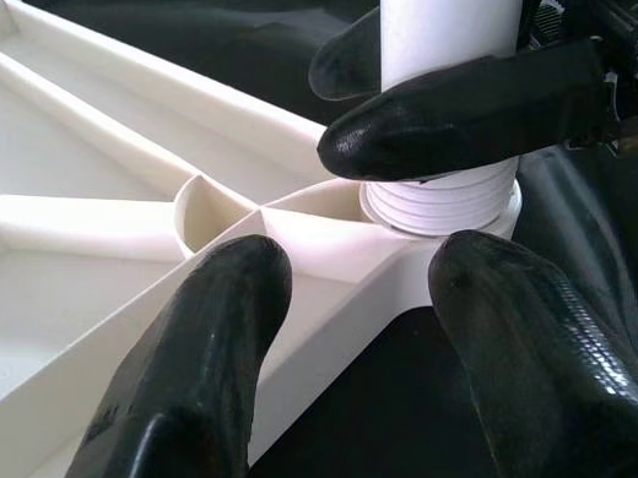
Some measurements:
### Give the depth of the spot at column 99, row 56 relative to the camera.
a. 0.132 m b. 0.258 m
b

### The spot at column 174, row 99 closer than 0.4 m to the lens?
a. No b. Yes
b

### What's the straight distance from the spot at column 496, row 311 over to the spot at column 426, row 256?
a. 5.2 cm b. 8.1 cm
a

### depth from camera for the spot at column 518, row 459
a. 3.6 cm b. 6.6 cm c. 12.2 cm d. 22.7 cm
b

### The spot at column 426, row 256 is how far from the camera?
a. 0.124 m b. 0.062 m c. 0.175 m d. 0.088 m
a

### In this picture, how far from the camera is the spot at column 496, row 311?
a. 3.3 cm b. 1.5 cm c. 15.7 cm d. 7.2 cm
d

